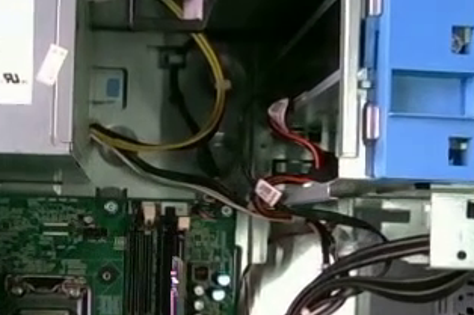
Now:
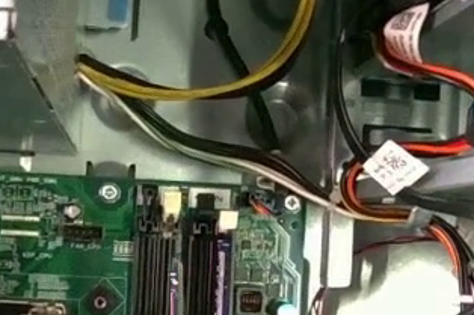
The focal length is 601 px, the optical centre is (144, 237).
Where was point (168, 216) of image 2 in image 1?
[147, 220]
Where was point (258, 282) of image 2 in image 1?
[206, 261]
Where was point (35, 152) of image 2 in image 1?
[63, 182]
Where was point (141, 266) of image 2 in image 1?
[131, 252]
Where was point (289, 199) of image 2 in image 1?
[224, 208]
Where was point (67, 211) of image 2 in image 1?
[85, 219]
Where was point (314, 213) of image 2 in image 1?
[243, 216]
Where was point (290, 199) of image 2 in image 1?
[225, 208]
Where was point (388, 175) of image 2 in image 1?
[266, 196]
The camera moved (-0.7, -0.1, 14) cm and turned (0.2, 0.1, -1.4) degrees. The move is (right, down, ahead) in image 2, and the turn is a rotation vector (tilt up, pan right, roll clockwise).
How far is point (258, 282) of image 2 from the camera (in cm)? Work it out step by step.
In image 1: (206, 261)
Lens distortion: small
Without the rotation = (206, 261) rotated by (-0.2, -0.1, 1.4) degrees = (204, 265)
Disparity in x = 204 - 258 = -54 px
Pixels from centre = 204 - 144 = 60 px
Depth = (focal length · move right - pixels from centre · move ahead) / disparity = (601 · (-0.7) - 60 · 14) / (-54) = (-420.7 - 840) / (-54) = -1260.7 / (-54) = 23.3 cm
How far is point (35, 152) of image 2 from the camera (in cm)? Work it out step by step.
In image 1: (63, 182)
Lens distortion: small
Without the rotation = (63, 182) rotated by (-0.2, -0.1, 1.4) degrees = (63, 182)
Disparity in y = 182 - 152 = 30 px
Pixels from centre = 182 - 237 = -55 px
Depth = (focal length · move down - pixels from centre · move ahead) / disparity = (601 · (-0.1) - (-55) · 14) / 30 = (-60.1 - (-770)) / 30 = 709.9 / 30 = 23.7 cm
